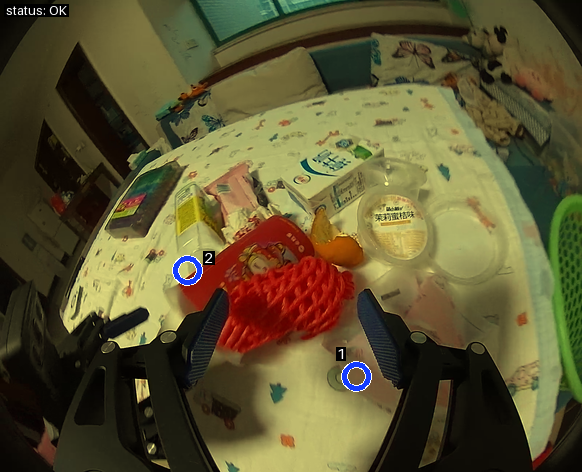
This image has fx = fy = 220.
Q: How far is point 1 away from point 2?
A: roughly 252 mm
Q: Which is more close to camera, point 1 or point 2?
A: point 1
